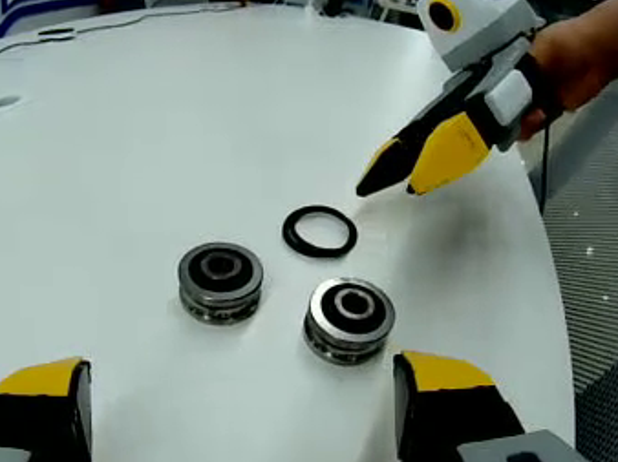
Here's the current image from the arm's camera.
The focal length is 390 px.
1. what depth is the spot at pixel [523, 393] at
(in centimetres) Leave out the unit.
16.7
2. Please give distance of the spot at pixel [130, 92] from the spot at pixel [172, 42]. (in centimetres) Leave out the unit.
33.0
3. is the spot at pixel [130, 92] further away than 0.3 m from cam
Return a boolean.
True
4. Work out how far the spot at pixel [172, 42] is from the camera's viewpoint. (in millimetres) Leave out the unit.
667
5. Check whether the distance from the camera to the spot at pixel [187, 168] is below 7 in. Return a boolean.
False
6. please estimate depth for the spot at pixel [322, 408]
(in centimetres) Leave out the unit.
15.3
